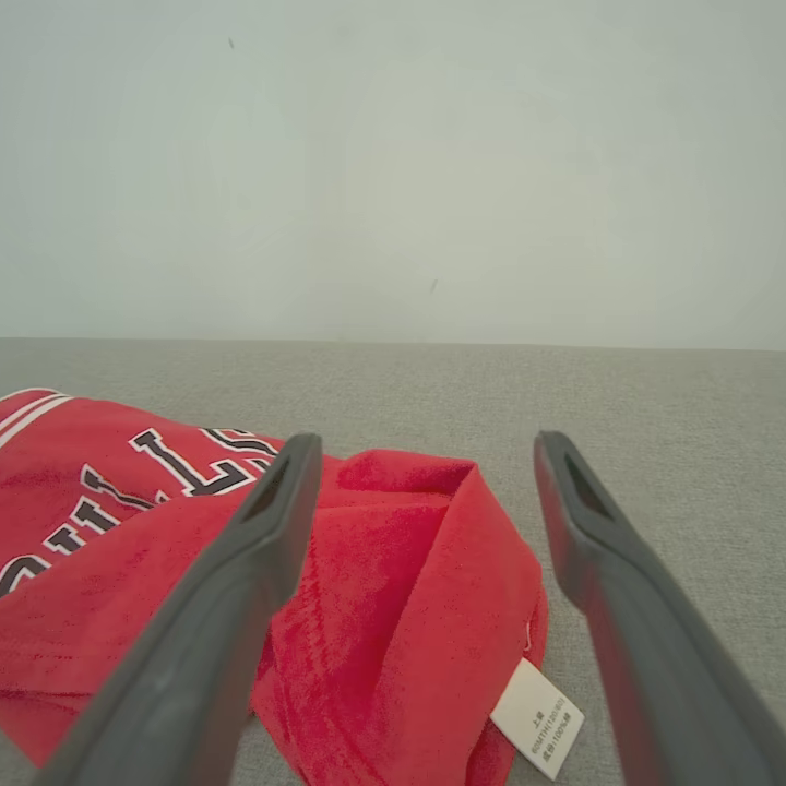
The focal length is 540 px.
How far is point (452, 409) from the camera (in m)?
0.358
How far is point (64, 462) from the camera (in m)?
0.256
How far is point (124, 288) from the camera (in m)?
0.658
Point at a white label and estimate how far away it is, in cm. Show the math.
Pixel: (535, 718)
Edge pixels: (505, 688), (569, 750)
Apparent size = √((569 - 505)² + (750 - 688)²) = 89 px
True size ≈ 3.1 cm
Depth = focal length · true size / apparent size = 540 · 3.1 / 89 = 18.8 cm
